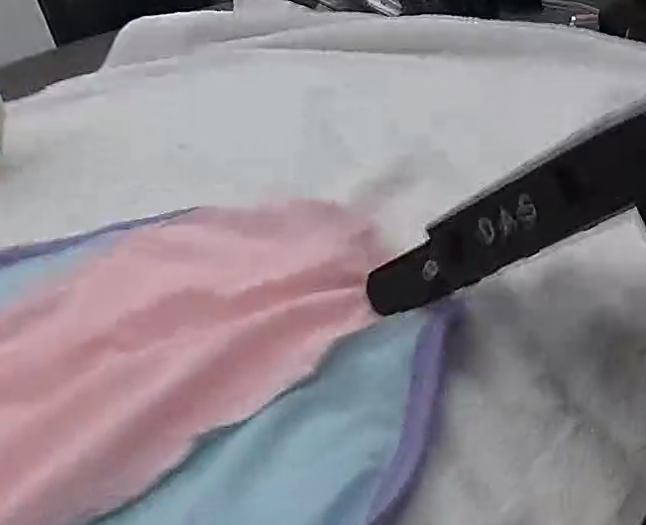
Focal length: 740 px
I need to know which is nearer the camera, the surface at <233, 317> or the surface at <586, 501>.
The surface at <586, 501>, by the look of it.
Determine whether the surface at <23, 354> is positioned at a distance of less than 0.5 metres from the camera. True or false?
true
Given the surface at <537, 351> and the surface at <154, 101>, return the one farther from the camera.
The surface at <154, 101> is the more distant one.
